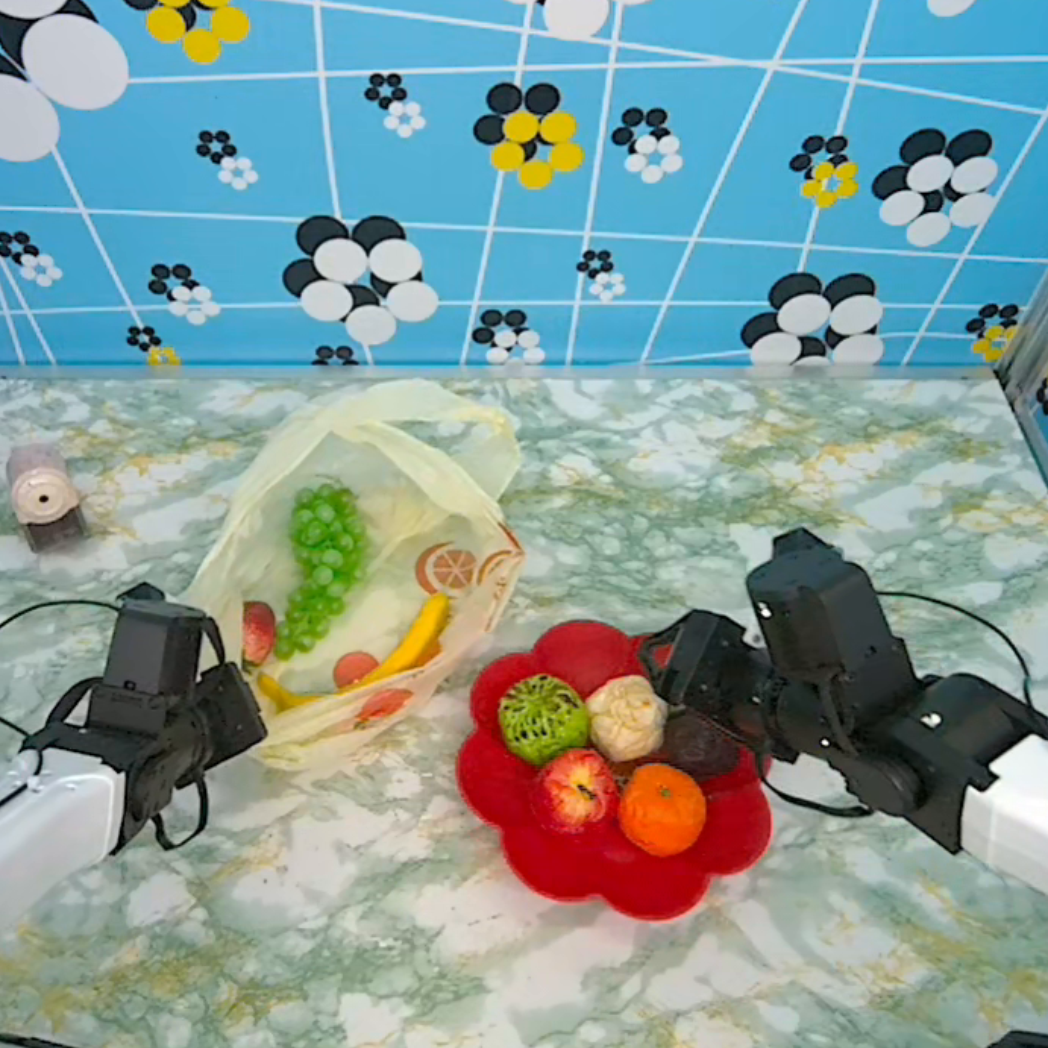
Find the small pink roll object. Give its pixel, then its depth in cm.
(41, 484), 102.2 cm
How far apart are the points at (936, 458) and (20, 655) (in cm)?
92.5
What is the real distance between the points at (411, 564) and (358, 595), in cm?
6.0
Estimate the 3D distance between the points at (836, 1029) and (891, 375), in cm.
71.7
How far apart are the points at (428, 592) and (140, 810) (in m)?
0.432
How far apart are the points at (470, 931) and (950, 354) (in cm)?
83.7
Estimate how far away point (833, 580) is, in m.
0.620
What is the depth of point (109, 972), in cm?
83.9
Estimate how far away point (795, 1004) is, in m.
0.822
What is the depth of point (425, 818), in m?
0.913
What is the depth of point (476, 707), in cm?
91.6
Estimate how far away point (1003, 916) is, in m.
0.861
